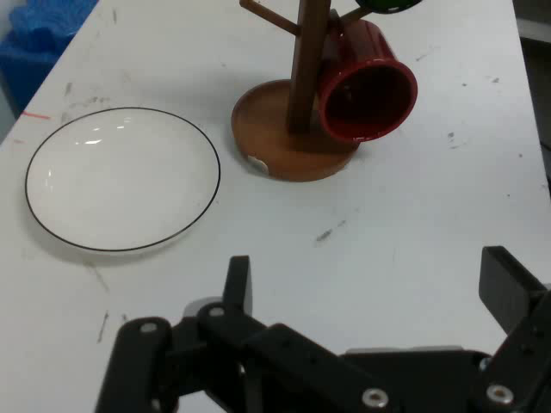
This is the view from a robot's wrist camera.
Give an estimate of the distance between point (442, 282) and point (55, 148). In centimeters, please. 39.5
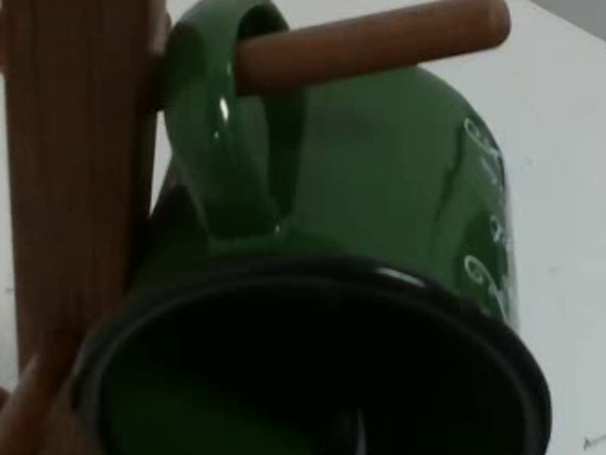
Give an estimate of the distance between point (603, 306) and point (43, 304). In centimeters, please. 35.9
